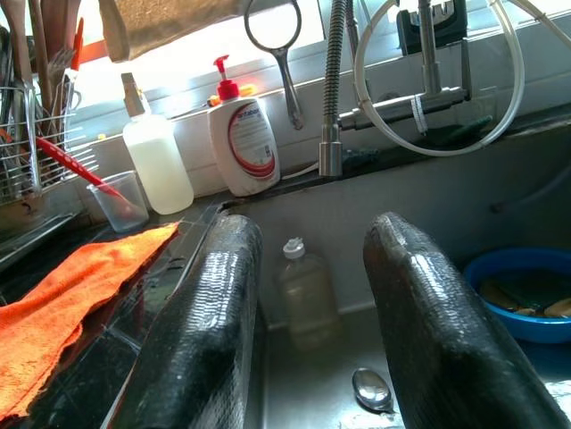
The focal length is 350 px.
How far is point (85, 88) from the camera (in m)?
0.576
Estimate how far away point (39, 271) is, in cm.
44.2
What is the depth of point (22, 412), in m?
0.210
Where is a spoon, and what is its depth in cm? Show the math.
Pixel: (374, 390)
Opposite edges: (368, 369), (376, 412)
Apparent size = sqrt((376 - 368)^2 + (412 - 369)^2) = 44 px
Actual size: about 5.5 cm
Depth = focal length * actual size / apparent size = 350 * 5.5 / 44 = 43.8 cm
